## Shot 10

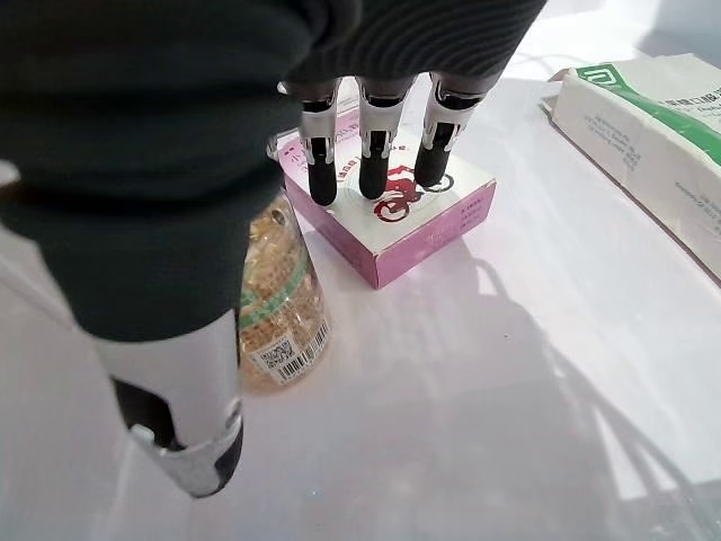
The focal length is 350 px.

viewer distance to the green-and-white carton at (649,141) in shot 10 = 0.139 meters
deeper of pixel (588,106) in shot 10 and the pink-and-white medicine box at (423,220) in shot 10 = pixel (588,106) in shot 10
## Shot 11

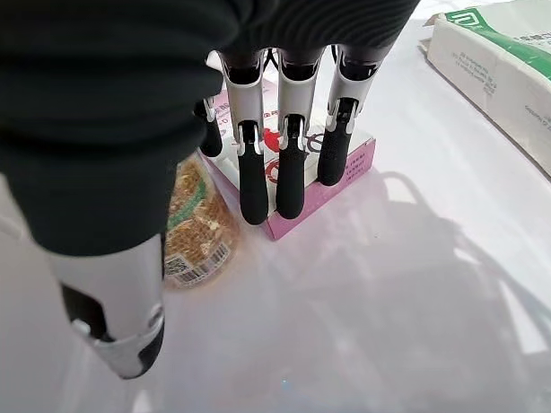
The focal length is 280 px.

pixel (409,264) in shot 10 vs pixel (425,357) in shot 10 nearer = pixel (425,357) in shot 10
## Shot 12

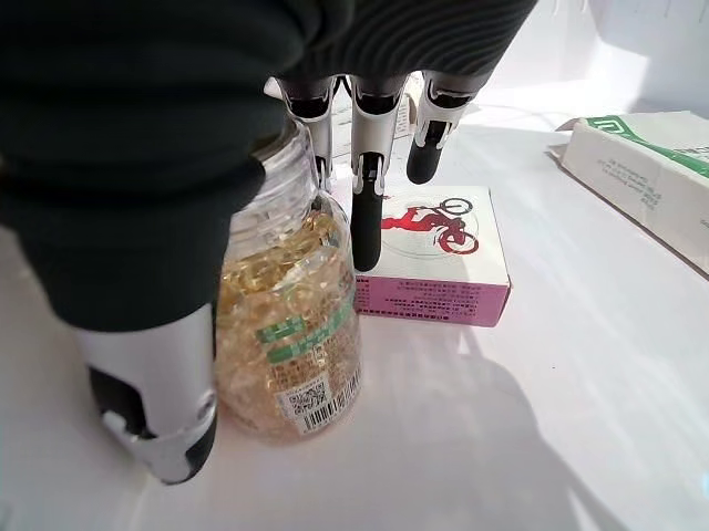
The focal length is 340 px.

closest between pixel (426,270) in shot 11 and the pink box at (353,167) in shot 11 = pixel (426,270) in shot 11
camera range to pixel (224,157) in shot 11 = 0.132 meters
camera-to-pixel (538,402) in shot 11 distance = 0.079 meters
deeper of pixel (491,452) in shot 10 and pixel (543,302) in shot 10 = pixel (543,302) in shot 10
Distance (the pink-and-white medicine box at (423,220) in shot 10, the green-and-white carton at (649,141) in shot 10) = 0.099 meters
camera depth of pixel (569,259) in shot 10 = 0.137 meters
